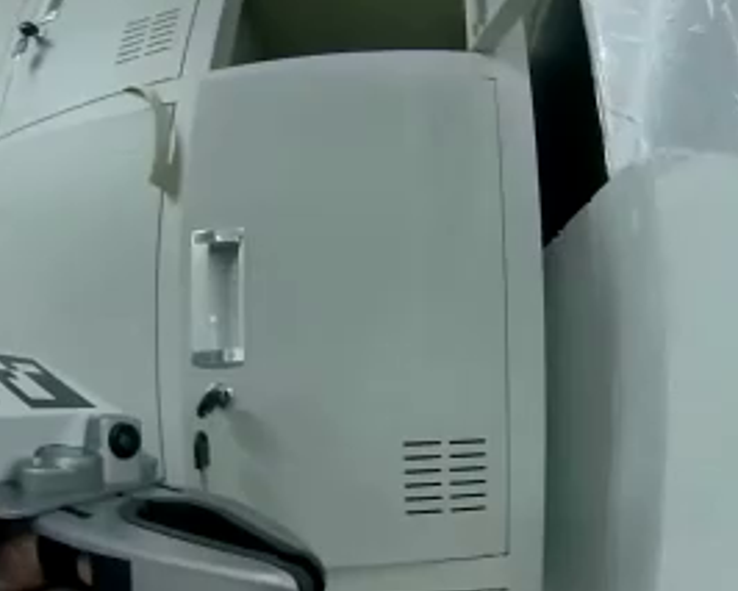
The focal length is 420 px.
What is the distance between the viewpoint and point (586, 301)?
356 millimetres

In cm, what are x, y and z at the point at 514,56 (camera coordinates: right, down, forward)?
(11.8, -21.8, 35.5)

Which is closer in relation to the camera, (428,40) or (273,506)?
(273,506)

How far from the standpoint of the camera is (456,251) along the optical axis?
1.077ft

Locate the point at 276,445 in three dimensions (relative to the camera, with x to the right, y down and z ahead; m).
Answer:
(-0.075, 0.112, 0.311)

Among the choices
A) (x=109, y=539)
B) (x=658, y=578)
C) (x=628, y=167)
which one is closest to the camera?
(x=109, y=539)

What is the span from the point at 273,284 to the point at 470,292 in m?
0.151

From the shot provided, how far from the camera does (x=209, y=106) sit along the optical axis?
36.7 centimetres

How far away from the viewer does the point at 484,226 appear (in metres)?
0.330

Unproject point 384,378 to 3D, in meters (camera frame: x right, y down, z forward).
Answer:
(0.011, 0.062, 0.315)

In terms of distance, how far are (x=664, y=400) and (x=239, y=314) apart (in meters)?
0.328

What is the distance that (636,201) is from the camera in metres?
0.307

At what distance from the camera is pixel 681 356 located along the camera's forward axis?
0.250 metres

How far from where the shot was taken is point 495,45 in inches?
14.14

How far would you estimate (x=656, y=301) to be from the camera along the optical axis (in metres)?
0.275

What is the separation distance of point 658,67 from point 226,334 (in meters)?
0.466

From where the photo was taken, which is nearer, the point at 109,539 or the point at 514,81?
the point at 109,539

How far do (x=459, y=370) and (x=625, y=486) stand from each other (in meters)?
0.174

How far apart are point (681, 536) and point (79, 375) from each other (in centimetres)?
51.8

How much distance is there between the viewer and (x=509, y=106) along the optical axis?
0.347 m

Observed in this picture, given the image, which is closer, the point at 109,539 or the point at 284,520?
the point at 109,539

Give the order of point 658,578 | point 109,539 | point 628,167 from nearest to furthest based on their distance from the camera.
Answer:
point 109,539, point 658,578, point 628,167

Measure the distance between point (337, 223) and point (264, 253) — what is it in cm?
6.0
